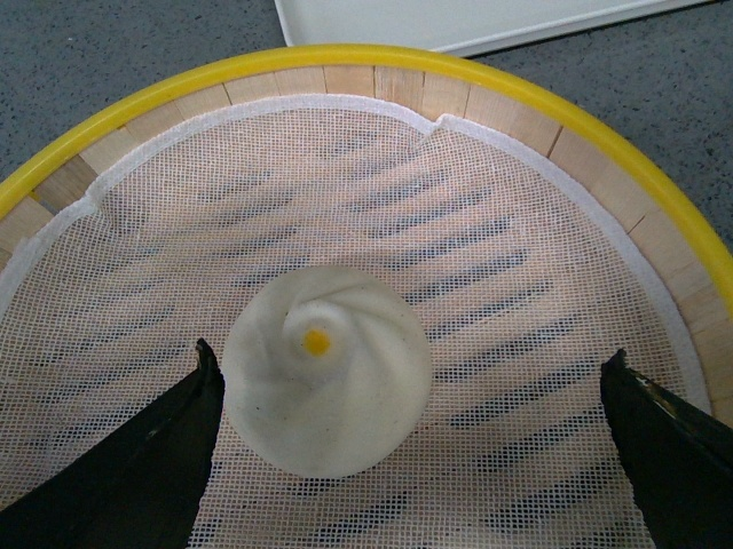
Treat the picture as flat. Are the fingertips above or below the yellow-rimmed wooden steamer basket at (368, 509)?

In the picture, the fingertips are above the yellow-rimmed wooden steamer basket at (368, 509).

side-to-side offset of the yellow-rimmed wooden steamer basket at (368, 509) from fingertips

The sideways correction needed to align the end effector with the yellow-rimmed wooden steamer basket at (368, 509) is 0.8 cm left.

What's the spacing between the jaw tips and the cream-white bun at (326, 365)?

Distance from the fingertips to the cream-white bun at (326, 365): 1.9 cm.

